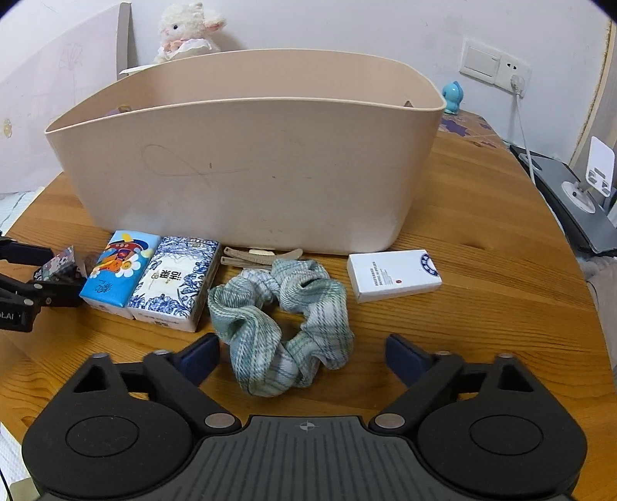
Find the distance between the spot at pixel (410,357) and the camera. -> Looks like 0.109 m.
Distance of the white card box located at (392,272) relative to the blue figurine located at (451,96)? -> It's about 0.479 m.
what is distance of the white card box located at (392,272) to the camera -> Depth: 0.182 m.
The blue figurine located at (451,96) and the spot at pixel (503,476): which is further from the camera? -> The blue figurine located at (451,96) is more distant.
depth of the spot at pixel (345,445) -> Its depth is about 0.050 m.
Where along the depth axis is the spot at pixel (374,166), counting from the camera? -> I'd say 0.134 m.
